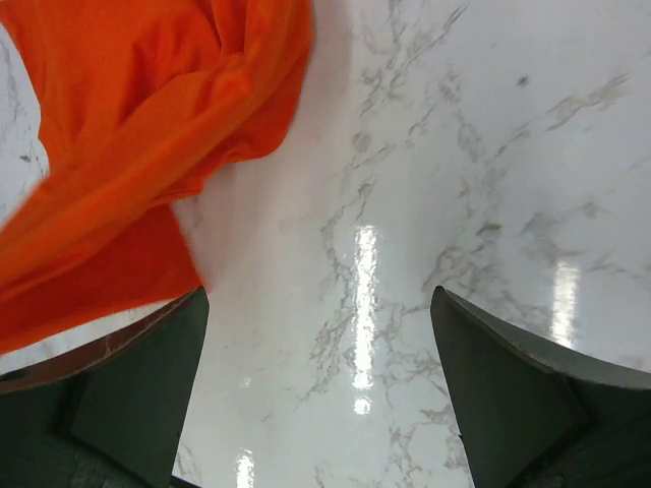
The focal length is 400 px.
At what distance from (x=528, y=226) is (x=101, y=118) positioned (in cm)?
32.0

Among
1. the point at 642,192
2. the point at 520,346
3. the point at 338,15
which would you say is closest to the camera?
the point at 520,346

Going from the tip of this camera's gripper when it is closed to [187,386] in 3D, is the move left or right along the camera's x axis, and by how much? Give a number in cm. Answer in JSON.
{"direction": "left", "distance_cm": 4.2}

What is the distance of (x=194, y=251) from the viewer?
321 mm

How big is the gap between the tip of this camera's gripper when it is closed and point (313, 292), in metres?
0.13

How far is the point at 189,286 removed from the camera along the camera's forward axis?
31.9 centimetres

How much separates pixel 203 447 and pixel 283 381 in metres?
0.10

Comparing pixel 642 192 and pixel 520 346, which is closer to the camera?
pixel 520 346

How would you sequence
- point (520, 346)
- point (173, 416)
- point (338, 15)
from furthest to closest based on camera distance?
1. point (338, 15)
2. point (173, 416)
3. point (520, 346)

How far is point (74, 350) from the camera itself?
0.09 m

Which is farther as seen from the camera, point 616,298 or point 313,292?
point 313,292

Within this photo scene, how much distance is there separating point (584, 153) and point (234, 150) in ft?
0.69

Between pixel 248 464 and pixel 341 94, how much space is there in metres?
0.28

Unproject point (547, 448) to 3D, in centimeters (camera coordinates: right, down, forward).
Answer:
(4.2, 3.8, 7.4)

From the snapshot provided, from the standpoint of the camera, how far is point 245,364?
0.997 ft

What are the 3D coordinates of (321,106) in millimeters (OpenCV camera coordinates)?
(-1, -93, 267)

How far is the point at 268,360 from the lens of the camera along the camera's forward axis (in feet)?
0.97

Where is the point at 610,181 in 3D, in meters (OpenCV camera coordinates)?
(0.146, -0.032, 0.200)

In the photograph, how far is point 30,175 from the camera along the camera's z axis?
1.363ft

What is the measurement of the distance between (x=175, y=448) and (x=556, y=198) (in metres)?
0.21

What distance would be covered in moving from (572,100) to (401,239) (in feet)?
0.38

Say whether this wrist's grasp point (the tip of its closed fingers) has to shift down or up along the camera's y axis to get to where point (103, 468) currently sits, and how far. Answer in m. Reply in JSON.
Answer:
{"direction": "down", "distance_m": 0.024}

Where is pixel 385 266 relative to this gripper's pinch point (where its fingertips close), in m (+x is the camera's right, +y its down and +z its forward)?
(0.041, -0.007, 0.104)

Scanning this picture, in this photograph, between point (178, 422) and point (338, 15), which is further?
point (338, 15)

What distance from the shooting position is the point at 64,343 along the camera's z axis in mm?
403

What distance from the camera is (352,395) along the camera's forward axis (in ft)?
0.88

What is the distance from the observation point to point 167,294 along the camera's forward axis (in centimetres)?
31.7
